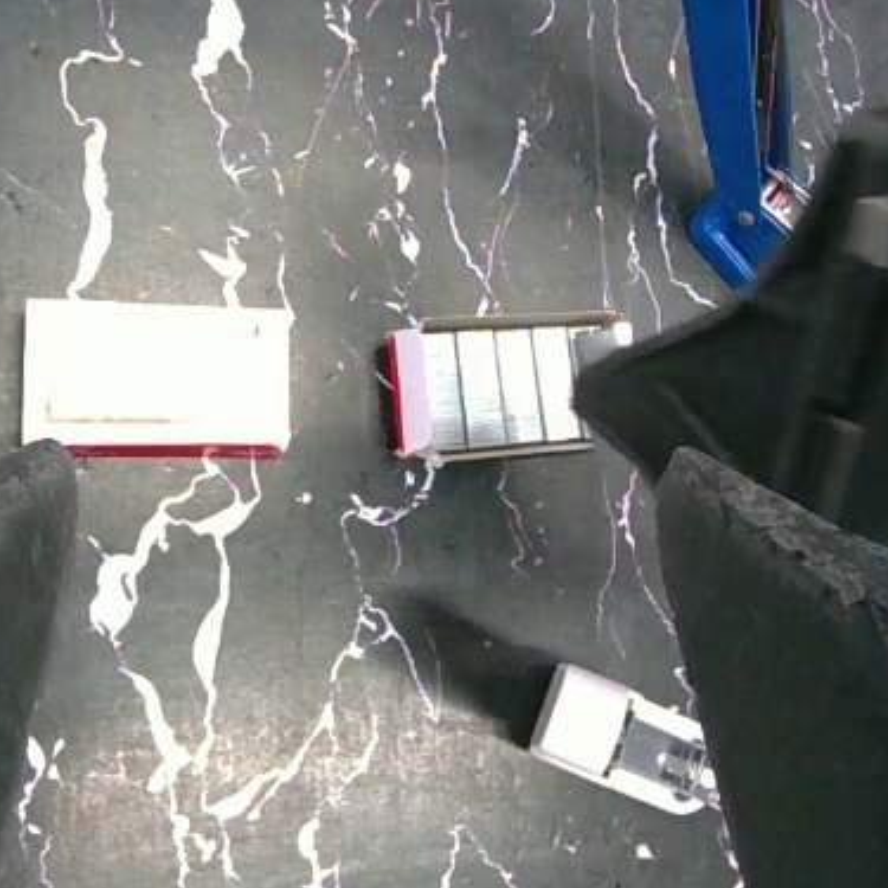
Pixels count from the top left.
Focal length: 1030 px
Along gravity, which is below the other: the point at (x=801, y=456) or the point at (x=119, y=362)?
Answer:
the point at (x=119, y=362)
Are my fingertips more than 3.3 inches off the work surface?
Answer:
yes
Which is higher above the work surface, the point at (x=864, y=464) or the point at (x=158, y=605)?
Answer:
the point at (x=864, y=464)
